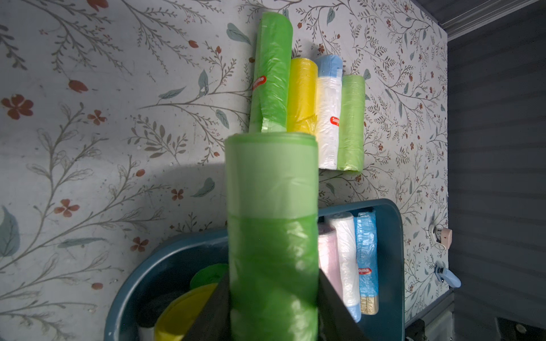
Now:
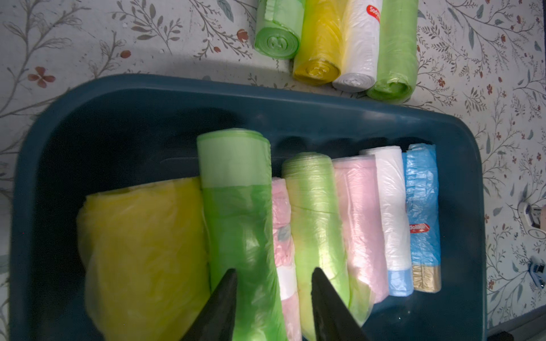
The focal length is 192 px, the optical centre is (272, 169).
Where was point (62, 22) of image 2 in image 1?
[84, 155]
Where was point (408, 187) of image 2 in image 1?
[357, 243]
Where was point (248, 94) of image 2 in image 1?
hidden
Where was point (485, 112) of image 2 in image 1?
[409, 163]
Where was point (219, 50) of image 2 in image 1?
[218, 154]
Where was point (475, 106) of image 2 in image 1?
[402, 160]
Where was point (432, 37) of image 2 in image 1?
[374, 113]
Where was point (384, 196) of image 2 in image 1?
[342, 255]
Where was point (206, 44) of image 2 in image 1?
[208, 151]
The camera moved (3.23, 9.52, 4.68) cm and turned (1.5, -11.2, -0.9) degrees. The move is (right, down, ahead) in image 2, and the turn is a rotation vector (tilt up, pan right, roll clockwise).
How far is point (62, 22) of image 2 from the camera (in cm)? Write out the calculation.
In image 1: (84, 155)
Lens distortion: small, but non-square pixels can throw off triangulation
Estimated depth ≈ 14.4 cm
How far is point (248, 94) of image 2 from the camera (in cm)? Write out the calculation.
In image 1: hidden, so can't triangulate
Estimated depth ≈ 11.6 cm
